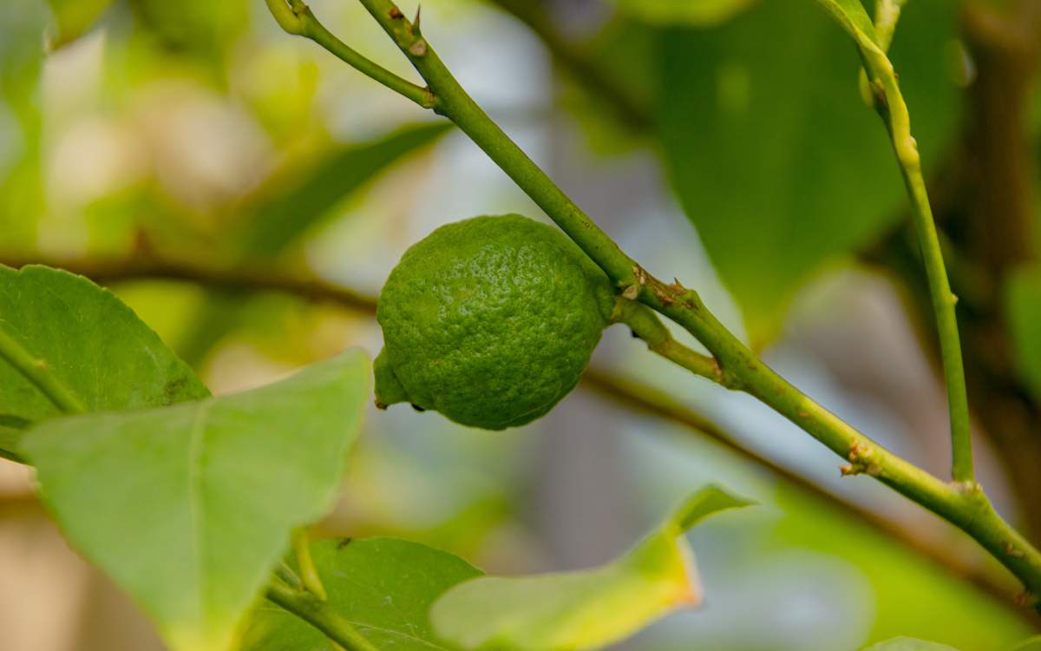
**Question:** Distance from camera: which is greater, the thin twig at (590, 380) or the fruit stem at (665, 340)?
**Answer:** the thin twig

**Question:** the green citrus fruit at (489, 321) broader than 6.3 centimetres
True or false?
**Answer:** false

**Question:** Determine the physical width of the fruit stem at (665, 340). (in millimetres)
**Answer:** 4 millimetres

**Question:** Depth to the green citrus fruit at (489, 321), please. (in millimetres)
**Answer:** 278 millimetres

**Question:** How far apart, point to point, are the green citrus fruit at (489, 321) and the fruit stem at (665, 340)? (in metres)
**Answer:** 0.030 metres

